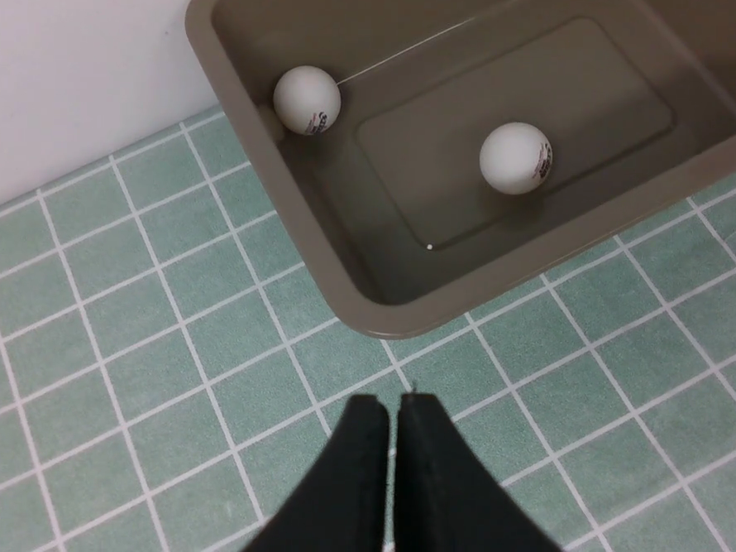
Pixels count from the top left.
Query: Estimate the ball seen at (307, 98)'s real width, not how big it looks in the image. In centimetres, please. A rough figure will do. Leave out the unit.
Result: 4
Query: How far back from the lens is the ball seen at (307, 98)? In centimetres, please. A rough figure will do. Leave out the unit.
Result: 43
